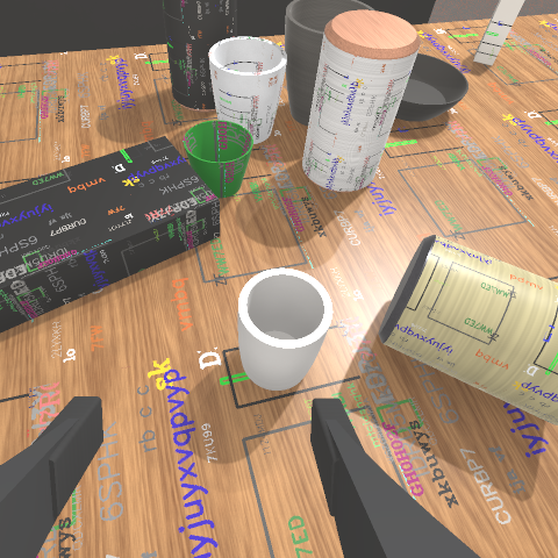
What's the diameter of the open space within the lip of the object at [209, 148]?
roughly 2.1 in
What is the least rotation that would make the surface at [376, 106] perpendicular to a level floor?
roughly 0 degrees
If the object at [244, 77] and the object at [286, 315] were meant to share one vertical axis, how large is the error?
roughly 9.8 in
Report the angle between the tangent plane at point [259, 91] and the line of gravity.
roughly 5 degrees
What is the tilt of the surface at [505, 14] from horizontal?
roughly 90 degrees
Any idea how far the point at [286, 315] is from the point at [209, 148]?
roughly 7.0 in
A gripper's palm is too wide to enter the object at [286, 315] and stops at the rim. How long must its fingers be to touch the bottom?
roughly 2.3 in
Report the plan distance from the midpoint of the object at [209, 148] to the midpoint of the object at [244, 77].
roughly 3.3 in
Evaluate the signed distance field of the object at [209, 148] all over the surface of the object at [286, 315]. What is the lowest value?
roughly 4.7 in
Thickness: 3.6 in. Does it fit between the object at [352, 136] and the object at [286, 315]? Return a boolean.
true
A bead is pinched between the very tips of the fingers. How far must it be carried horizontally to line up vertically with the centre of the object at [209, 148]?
roughly 9.3 in
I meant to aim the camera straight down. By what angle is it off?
roughly 37 degrees
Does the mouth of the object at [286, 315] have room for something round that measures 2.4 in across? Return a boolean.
false
